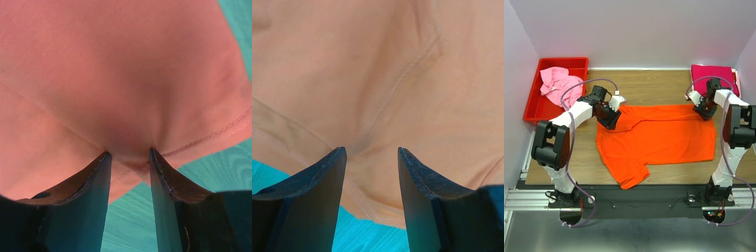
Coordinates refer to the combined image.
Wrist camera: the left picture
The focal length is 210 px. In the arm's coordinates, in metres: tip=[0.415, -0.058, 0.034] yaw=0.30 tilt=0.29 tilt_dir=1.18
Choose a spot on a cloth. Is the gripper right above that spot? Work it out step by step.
Cloth: at (99, 63)
Going straight down, the gripper lands at: (129, 154)
Offset right in the image: about -0.013 m
Offset up in the image: about 0.068 m
Image right, in the arm's axes = (cos(yaw), sin(yaw)) = (cos(0.30), sin(0.30)) = (0.955, 0.296)
Image up, in the arm's axes = (-sin(yaw), cos(yaw)) = (-0.296, 0.955)
Move = offset right * image right + offset up * image up = -0.013 * (0.955, 0.296) + 0.068 * (-0.296, 0.955) = (-0.033, 0.061) m
Target = tip + move = (0.415, -0.058) + (-0.033, 0.061) = (0.382, 0.003) m
Distance to move = sqrt((-0.033)^2 + 0.061^2) = 0.069 m
Lined up (within 0.02 m)? 0.069 >= 0.02, so no
